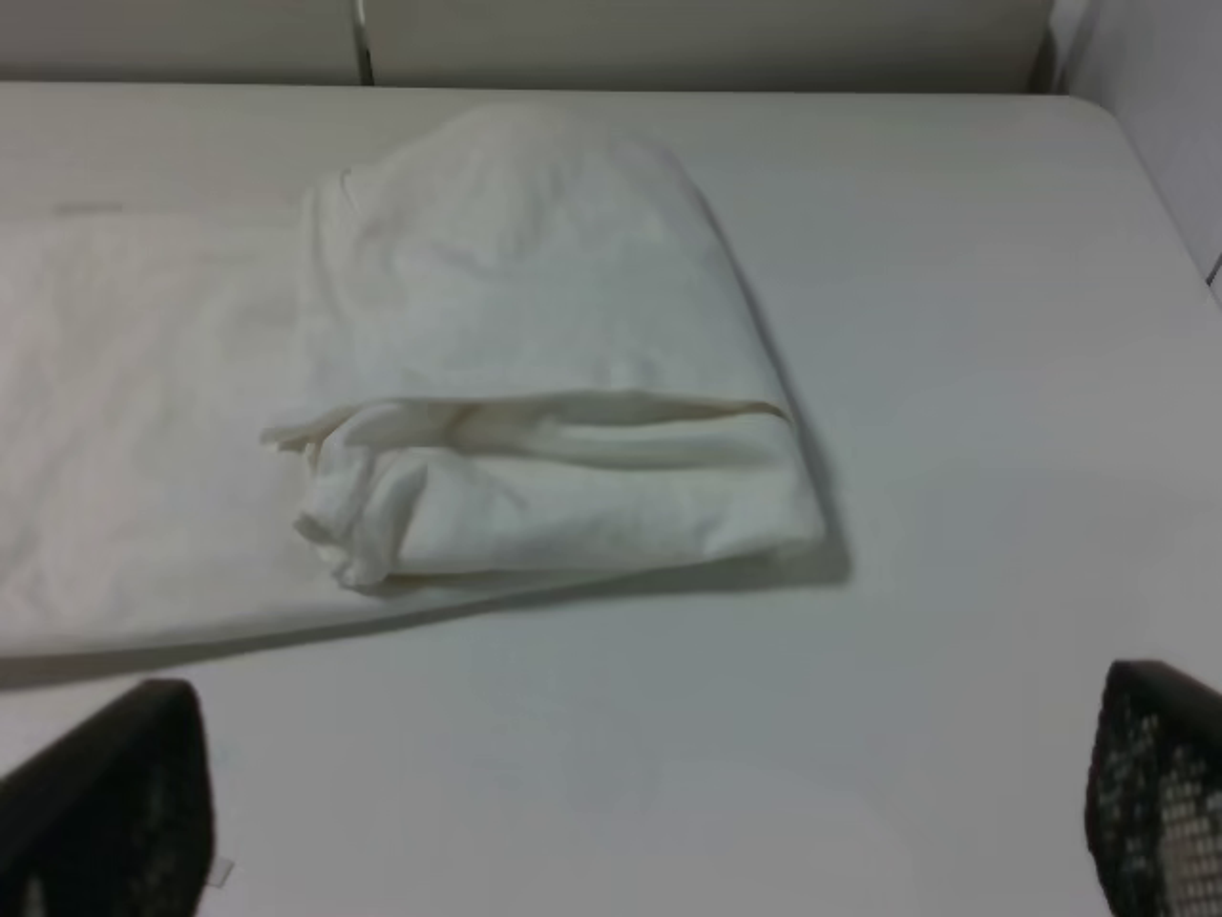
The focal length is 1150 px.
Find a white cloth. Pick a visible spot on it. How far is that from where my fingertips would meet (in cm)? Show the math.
Where the fingertips would meet: at (651, 761), depth ≈ 12.0 cm
White cloth: at (537, 383), depth ≈ 46.8 cm
Ahead = object depth - fingertip depth = 46.8 - 12.0 = 34.8 cm
Right of the fingertips ≈ -3.3 cm
Down from the fingertips ≈ -6.4 cm
Straight-line distance = √(ahead² + right² + down²) = √(34.8² + (-3.3)² + (-6.4)²) = 35.5 cm
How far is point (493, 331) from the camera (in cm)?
50.7
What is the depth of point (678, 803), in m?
0.380
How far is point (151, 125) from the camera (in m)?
0.632
